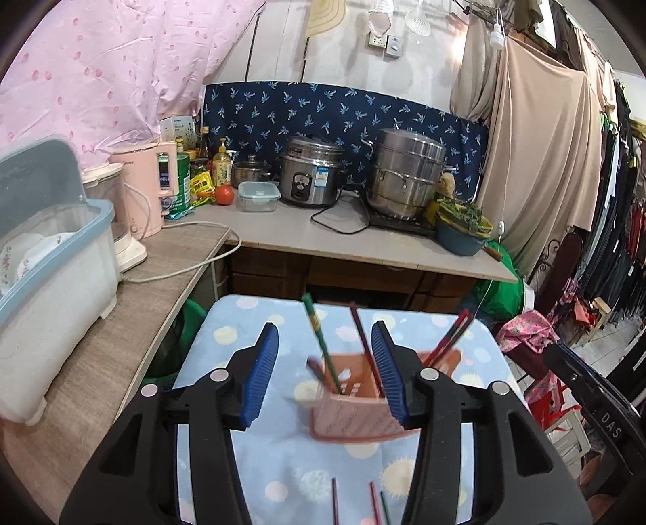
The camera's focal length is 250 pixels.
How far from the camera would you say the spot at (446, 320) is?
about 0.554m

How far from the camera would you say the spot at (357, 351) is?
about 0.447m

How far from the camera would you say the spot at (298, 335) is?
about 0.463m

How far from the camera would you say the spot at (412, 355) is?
about 0.089m

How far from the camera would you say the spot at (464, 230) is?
about 0.756m

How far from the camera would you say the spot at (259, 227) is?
about 0.751m

